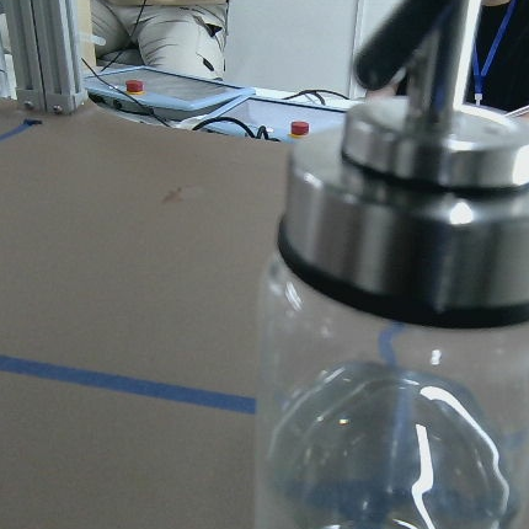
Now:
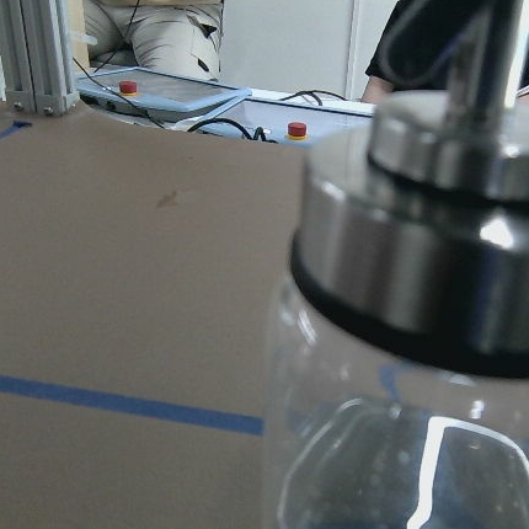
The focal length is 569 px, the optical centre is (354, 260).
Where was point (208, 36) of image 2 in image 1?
[213, 35]
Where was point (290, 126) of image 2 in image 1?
[293, 124]
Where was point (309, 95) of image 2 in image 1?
[312, 94]
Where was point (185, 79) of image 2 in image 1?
[189, 78]
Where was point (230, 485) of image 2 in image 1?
[230, 459]
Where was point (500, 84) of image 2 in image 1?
moved
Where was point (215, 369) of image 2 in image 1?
[217, 354]
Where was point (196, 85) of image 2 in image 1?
[200, 84]
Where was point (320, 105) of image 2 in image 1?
[323, 104]
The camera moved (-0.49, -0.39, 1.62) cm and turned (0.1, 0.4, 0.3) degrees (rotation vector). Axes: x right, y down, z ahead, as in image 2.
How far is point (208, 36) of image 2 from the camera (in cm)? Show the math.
In image 1: (213, 35)
Lens distortion: small
Without the rotation = (213, 35) rotated by (-0.1, -0.4, -0.3) degrees = (208, 37)
Parallax in y = 37 − 36 = 1 px, too small to triangulate
Depth ≈ 150.9 cm
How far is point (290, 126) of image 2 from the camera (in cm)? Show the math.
In image 1: (293, 124)
Lens distortion: small
Without the rotation = (293, 124) rotated by (-0.1, -0.4, -0.3) degrees = (288, 125)
Parallax in x = 288 − 290 = -2 px, too small to triangulate
Depth ≈ 86.1 cm
